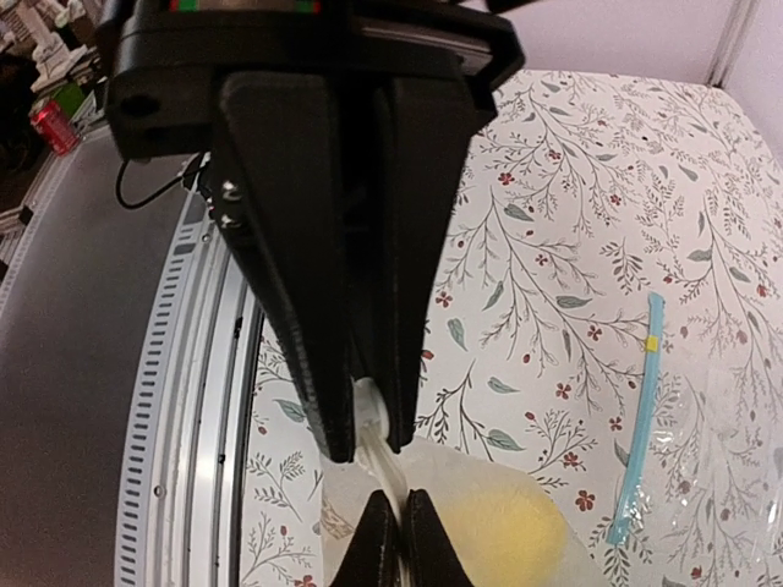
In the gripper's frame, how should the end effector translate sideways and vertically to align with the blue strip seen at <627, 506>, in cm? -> 18.4 cm right and 18.0 cm down.
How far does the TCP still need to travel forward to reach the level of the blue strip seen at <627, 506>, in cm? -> 10.5 cm.
